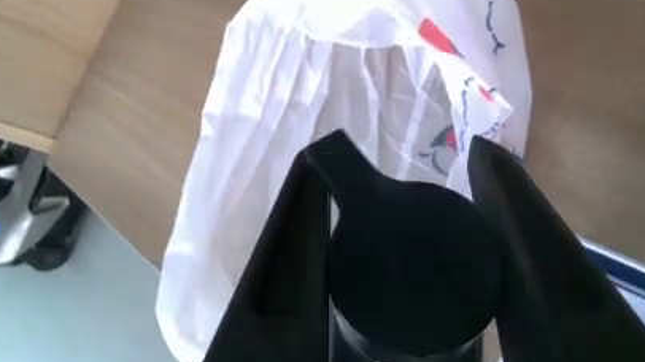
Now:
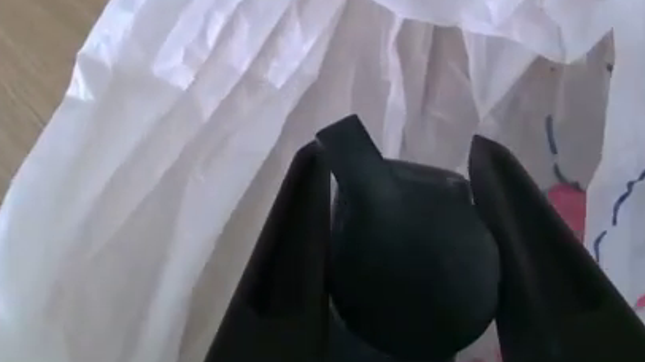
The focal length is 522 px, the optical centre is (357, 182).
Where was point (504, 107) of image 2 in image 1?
[429, 83]
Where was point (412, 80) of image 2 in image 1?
[378, 81]
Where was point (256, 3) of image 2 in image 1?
[285, 63]
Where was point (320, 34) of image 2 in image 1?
[323, 70]
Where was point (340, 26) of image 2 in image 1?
[333, 62]
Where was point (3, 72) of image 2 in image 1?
[161, 140]
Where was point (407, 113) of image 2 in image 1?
[379, 100]
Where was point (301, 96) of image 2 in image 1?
[321, 106]
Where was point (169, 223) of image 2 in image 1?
[265, 192]
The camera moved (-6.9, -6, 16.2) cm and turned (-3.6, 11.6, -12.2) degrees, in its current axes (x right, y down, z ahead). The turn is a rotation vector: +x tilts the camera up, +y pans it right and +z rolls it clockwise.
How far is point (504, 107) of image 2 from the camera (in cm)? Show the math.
Same point in image 1: (429, 83)
Lens distortion: small
With the camera's turn undone = (429, 83) rotated by (3.6, -11.6, 12.2) degrees = (347, 56)
Shift in x = 347 - 504 = -157 px
Pixels from centre = 347 - 357 = -10 px
Depth = (focal length * move right - pixels from centre * move ahead) / shift = (522 * (-6.9) - (-10) * 16.2) / (-157) = (-3601.8 - (-162)) / (-157) = -3439.8 / (-157) = 21.9 cm
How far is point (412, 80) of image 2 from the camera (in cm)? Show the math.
Same point in image 1: (378, 81)
Lens distortion: small
With the camera's turn undone = (378, 81) rotated by (3.6, -11.6, 12.2) degrees = (297, 41)
Shift in x = 297 - 412 = -115 px
Pixels from centre = 297 - 357 = -60 px
Depth = (focal length * move right - pixels from centre * move ahead) / shift = (522 * (-6.9) - (-60) * 16.2) / (-115) = (-3601.8 - (-972)) / (-115) = -2629.8 / (-115) = 22.9 cm
